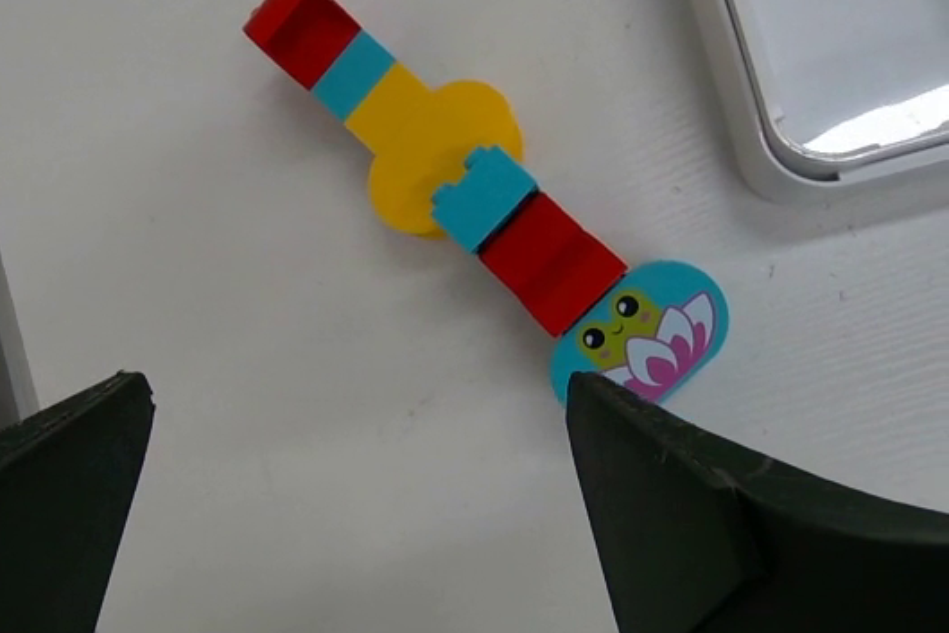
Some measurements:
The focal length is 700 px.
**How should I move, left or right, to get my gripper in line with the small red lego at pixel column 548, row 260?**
right

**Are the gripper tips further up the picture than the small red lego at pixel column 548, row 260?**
no

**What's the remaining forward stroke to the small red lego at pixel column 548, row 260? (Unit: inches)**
3.1

